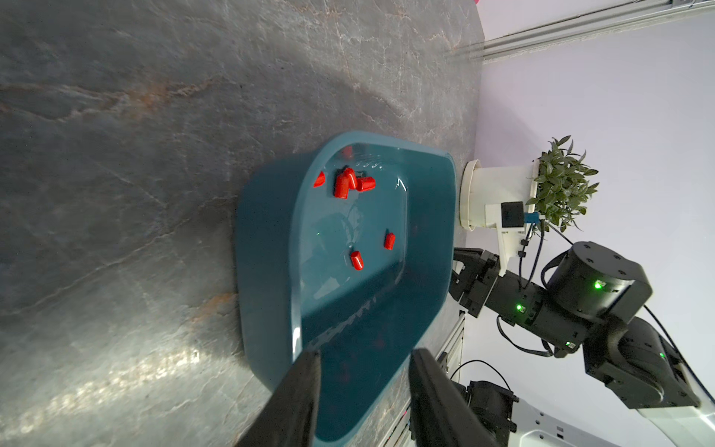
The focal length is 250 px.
<question>farther from camera: the spot at column 635, row 342 or the spot at column 126, row 190?</question>
<answer>spot at column 635, row 342</answer>
<question>The spot at column 635, row 382 is how far from the camera? Use centimetres. No need to be exact. Digits only.</question>
<answer>25</answer>
<question>camera to the spot at column 341, row 303 distance pls
Use centimetres. No need to be exact. Digits only.</question>
<answer>22</answer>
